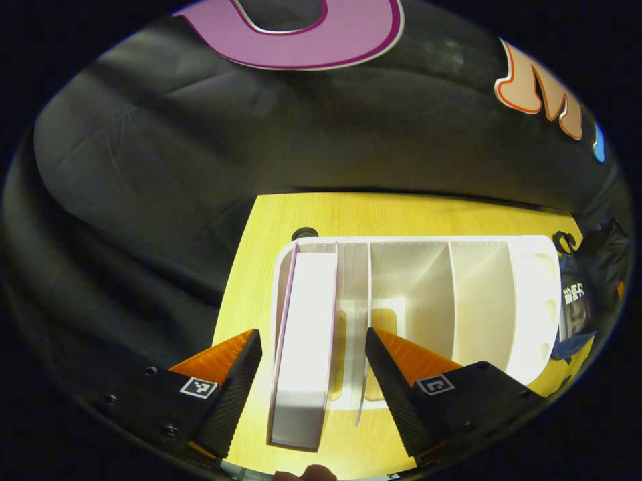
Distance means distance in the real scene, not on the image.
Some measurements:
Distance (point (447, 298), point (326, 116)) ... 11.6 inches
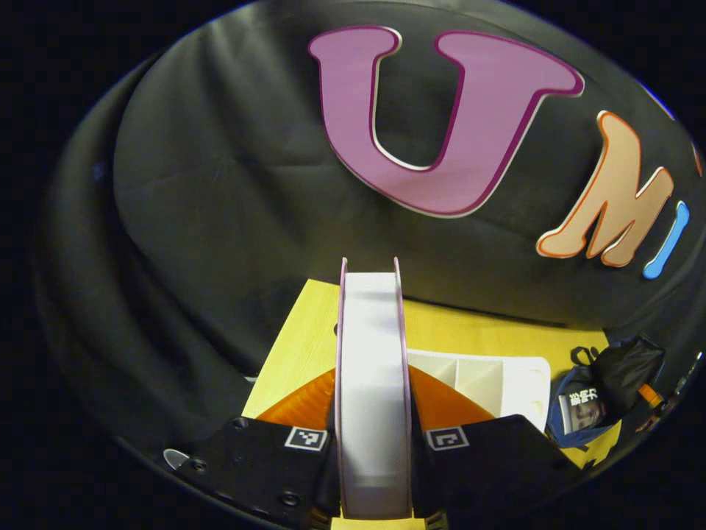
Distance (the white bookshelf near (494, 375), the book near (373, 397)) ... 11.5 inches
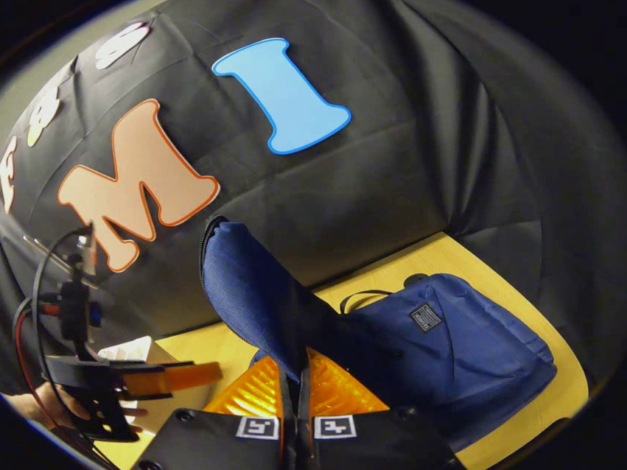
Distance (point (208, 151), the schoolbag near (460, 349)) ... 22.4 inches
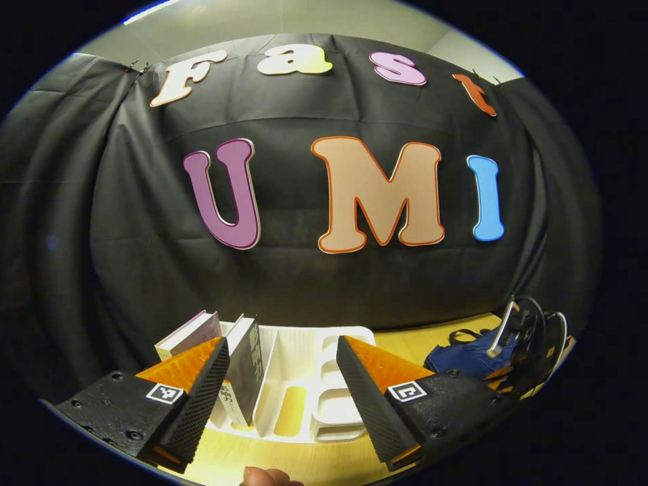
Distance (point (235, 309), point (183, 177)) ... 19.6 inches
